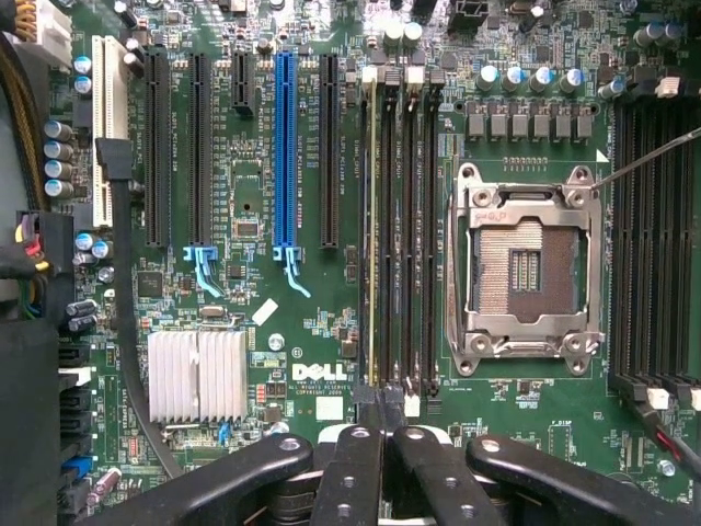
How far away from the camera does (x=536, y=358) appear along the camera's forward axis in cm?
21.2

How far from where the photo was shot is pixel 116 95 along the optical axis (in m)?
0.194

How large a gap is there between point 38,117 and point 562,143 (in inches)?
9.78

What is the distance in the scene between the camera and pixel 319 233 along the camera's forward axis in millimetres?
209

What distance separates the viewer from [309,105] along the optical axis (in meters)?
0.208

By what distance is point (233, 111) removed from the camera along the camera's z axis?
0.681 ft

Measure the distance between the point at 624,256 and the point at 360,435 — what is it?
0.557 ft

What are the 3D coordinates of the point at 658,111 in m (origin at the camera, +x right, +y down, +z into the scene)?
(0.151, -0.077, 0.208)

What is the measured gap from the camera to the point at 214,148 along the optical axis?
207 millimetres

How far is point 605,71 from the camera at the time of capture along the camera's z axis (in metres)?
0.208

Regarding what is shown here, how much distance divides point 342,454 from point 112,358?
16.1cm

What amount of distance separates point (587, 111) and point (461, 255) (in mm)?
94

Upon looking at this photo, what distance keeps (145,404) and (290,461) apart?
143mm

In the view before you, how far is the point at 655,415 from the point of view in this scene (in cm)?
19.0

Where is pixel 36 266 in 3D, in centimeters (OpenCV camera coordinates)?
(-11.7, -0.1, 16.0)

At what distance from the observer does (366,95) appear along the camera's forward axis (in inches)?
7.64

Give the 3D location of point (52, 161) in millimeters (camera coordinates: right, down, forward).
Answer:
(-138, -50, 198)

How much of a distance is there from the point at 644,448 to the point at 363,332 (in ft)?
0.509
